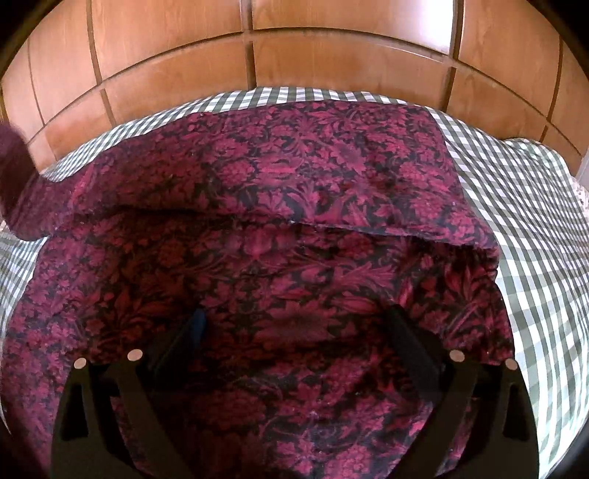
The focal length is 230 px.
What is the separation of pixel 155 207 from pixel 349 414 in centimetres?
16.7

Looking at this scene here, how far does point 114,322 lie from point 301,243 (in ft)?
0.38

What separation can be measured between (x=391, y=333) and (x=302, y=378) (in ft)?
0.15

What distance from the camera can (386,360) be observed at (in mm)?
86

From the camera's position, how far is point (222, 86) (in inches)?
13.41

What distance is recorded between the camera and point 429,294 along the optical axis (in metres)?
0.10

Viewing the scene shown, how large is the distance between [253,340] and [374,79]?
413 mm

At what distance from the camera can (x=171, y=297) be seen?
0.351 feet

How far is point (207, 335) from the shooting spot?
9.8 centimetres

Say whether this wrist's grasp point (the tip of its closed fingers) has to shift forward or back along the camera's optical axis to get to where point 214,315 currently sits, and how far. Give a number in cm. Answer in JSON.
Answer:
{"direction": "back", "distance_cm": 2.5}

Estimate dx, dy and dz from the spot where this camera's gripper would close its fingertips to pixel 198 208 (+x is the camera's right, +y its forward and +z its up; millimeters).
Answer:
(-61, 5, 60)

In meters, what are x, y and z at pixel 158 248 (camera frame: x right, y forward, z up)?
(-0.083, 0.122, -0.002)

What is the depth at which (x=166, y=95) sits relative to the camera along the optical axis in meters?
0.35

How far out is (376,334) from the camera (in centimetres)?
9.6

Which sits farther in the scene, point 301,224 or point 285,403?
point 301,224

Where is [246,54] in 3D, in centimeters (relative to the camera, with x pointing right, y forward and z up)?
(-8.1, 28.8, 33.6)

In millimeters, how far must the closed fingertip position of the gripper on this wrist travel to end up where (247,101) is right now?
310

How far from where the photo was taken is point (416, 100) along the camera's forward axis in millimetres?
303

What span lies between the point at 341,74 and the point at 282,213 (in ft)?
1.10

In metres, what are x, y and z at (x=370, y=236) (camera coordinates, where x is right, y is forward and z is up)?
(0.044, 0.122, 0.005)

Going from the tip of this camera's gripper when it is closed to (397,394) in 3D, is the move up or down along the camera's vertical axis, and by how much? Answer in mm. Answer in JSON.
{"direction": "down", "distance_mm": 26}

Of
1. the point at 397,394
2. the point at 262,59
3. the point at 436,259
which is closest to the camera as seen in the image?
the point at 397,394

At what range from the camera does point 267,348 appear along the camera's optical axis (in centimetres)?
9.4

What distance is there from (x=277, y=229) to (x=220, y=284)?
1.71 inches

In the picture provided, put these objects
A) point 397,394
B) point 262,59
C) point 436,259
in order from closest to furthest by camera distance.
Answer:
point 397,394, point 436,259, point 262,59

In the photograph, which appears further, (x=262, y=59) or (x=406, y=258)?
(x=262, y=59)

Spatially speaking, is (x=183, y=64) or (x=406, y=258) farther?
(x=183, y=64)
